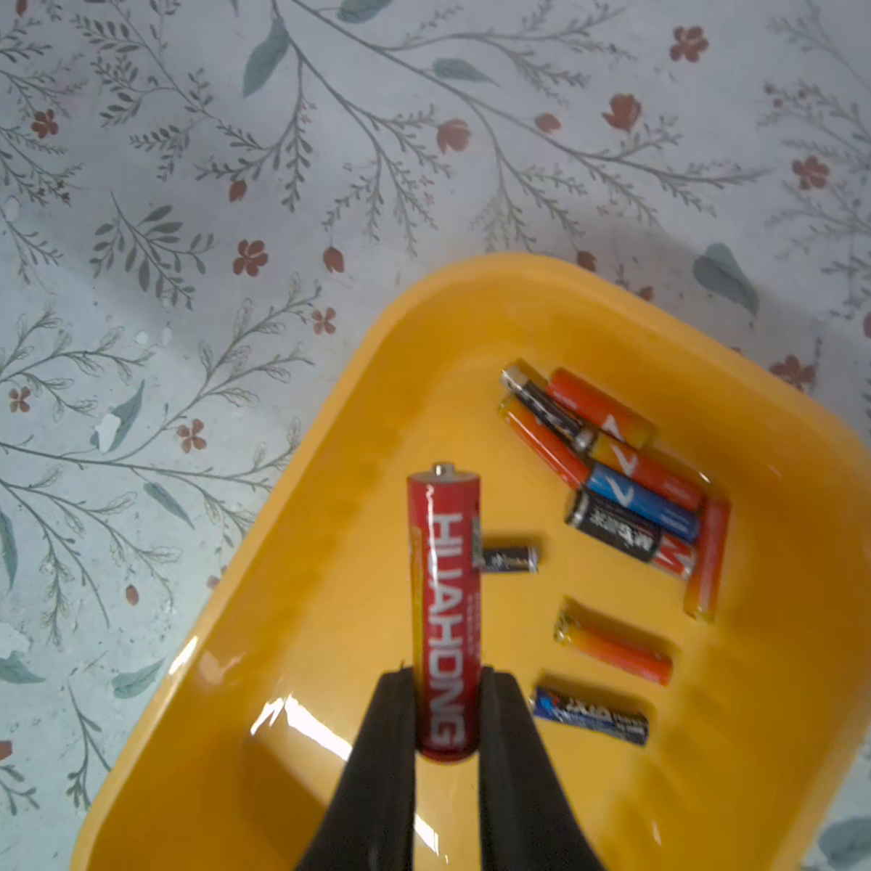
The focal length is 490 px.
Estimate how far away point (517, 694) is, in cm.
8.4
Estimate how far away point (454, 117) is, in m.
0.226
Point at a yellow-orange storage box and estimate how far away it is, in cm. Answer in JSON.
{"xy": [848, 483], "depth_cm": 13.5}
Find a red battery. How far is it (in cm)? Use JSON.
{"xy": [444, 604], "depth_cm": 8.2}
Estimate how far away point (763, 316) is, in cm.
20.3
